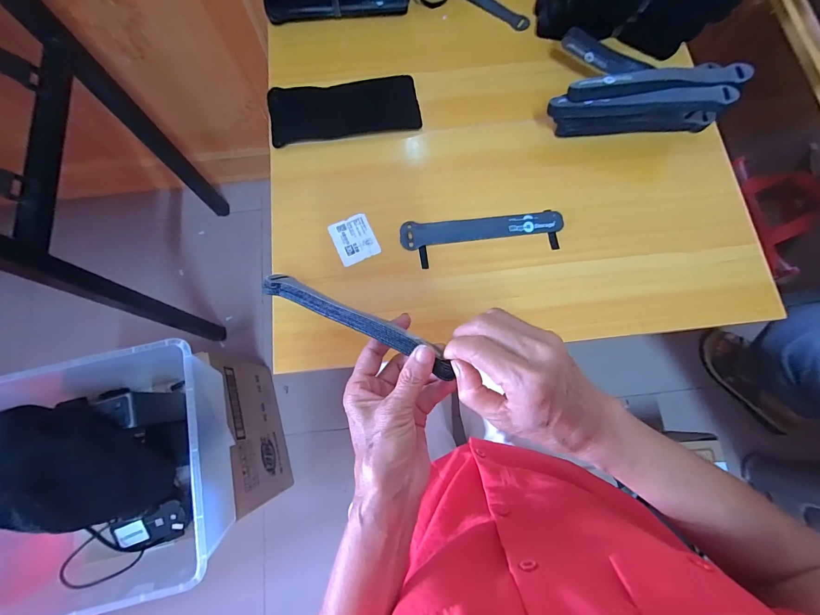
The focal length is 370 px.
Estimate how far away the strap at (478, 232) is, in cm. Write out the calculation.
Endpoints: (400, 241), (562, 228)
Physical span ≈ 19.9 cm
Apparent span = √((562 − 400)² + (241 − 228)²) = 163 px
Depth = focal length × physical span ÷ apparent span = 370 × 19.9 ÷ 163 = 45.2 cm
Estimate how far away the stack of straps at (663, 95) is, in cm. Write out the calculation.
Endpoints: (547, 104), (740, 96)
Physical span ≈ 23.3 cm
Apparent span = √((740 − 547)² + (104 − 96)²) = 193 px
Depth = focal length × physical span ÷ apparent span = 370 × 23.3 ÷ 193 = 44.7 cm
